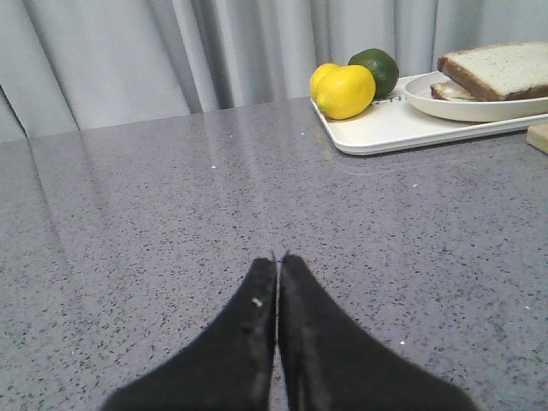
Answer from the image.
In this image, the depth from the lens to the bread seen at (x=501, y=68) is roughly 44 centimetres.
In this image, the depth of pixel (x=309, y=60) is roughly 68 centimetres.
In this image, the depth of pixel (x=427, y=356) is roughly 19 centimetres.
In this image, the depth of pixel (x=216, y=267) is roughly 28 centimetres.
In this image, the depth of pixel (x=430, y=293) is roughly 22 centimetres.
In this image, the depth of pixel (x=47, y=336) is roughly 24 centimetres.
